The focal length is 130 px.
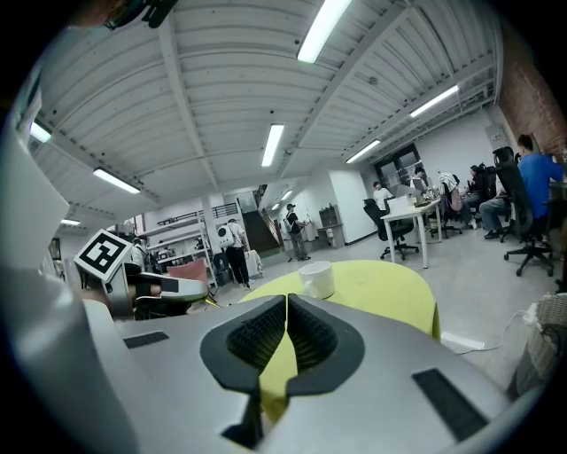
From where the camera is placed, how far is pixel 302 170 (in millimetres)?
4816

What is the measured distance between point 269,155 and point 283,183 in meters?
2.500

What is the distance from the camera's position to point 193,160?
235.4cm

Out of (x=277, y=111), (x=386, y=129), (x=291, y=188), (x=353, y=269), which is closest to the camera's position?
(x=353, y=269)

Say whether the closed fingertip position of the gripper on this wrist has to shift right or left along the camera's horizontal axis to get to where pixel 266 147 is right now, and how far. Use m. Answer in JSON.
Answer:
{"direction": "left", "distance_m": 0.385}

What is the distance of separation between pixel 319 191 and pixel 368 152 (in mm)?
2281

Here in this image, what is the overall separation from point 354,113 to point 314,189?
2852mm

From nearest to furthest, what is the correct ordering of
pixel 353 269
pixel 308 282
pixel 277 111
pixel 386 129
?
pixel 308 282, pixel 353 269, pixel 277 111, pixel 386 129

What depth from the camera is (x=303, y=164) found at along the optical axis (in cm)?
433.0

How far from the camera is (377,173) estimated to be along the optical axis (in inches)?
183.18

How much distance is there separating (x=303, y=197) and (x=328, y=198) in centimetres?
126.0

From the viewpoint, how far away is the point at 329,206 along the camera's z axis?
14.400 feet

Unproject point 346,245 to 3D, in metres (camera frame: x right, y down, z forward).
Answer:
(1.915, 0.547, 4.037)

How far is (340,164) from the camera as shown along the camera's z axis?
14.029 feet

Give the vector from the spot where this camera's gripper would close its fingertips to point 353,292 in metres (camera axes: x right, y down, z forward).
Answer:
(0.213, 0.147, 0.263)

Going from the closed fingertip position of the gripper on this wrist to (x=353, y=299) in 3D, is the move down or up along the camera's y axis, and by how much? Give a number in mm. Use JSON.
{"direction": "down", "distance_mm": 148}

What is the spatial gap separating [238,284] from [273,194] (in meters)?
3.385

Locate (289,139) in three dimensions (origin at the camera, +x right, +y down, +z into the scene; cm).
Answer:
(6.5, -213.9, 290.6)

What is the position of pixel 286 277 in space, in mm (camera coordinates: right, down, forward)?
(0, 255, 659)

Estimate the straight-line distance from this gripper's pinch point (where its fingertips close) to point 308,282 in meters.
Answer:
0.287

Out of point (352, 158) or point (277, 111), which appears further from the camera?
point (352, 158)

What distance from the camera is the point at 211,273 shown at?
3378mm

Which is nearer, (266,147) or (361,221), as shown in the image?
(266,147)

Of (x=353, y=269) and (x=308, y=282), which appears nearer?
(x=308, y=282)

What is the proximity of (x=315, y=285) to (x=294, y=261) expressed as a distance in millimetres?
3953

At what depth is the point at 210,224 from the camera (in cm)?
382.1

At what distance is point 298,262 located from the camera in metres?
3.925
